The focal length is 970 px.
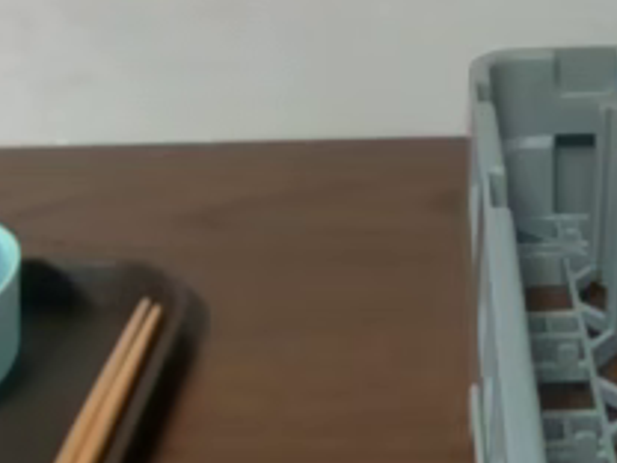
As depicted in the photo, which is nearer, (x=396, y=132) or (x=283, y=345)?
(x=283, y=345)

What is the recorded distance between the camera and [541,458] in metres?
0.202

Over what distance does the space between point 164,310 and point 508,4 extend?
27.8 centimetres

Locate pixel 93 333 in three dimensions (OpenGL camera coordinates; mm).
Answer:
(-92, -46, -447)

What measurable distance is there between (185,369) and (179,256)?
10.1 cm

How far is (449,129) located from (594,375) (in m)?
0.279

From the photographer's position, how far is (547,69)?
1.454 feet

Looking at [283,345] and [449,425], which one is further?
[283,345]

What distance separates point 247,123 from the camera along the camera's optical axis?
634 mm

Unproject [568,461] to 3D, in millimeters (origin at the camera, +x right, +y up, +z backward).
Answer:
(91, -81, -326)

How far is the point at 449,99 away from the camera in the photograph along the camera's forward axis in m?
0.606

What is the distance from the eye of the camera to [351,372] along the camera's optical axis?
40.9 centimetres

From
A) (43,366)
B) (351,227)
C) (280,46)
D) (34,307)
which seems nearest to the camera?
(43,366)

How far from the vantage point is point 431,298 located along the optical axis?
0.452 meters

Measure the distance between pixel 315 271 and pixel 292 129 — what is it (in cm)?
16.9

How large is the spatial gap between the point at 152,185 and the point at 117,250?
0.256 ft

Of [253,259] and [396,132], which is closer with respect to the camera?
[253,259]

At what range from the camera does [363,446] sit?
36.5cm

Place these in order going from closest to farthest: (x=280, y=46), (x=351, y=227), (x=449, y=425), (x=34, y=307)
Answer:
(x=449, y=425), (x=34, y=307), (x=351, y=227), (x=280, y=46)

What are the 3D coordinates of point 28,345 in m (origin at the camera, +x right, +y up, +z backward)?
(-0.119, -0.050, -0.444)

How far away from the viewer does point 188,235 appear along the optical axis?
20.91 inches

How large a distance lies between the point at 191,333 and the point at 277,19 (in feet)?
0.765

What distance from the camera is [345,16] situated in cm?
59.2
